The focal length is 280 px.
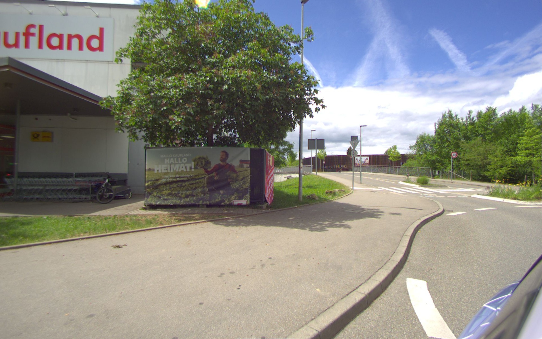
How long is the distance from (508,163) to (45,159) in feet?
123

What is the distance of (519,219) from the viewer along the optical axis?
892cm

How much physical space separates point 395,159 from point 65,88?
71525 millimetres

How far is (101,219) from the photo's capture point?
23.9 feet

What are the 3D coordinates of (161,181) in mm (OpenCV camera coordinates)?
(-3545, 488, 9331)

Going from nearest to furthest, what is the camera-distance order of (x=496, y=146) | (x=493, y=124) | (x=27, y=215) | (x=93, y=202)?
(x=27, y=215), (x=93, y=202), (x=496, y=146), (x=493, y=124)

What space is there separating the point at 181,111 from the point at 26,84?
713 centimetres

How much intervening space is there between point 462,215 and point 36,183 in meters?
17.1

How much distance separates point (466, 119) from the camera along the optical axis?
1410 inches

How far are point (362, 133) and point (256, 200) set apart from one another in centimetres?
1798

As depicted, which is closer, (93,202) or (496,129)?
(93,202)

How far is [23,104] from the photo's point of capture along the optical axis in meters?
13.1

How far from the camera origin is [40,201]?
39.4 feet

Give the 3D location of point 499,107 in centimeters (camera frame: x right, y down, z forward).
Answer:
(2828, -693, 3415)

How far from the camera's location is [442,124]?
3838cm

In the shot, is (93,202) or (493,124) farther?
(493,124)

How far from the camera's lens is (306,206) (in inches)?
399

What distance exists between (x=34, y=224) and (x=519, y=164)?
129ft

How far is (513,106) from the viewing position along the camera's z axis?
117ft

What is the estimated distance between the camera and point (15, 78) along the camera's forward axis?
9.35 metres

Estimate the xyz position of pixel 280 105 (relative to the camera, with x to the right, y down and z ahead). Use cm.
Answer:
(37, -170, 816)

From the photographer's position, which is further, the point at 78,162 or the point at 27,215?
the point at 78,162

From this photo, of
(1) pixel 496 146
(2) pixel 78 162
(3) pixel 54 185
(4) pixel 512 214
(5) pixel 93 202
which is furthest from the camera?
(1) pixel 496 146
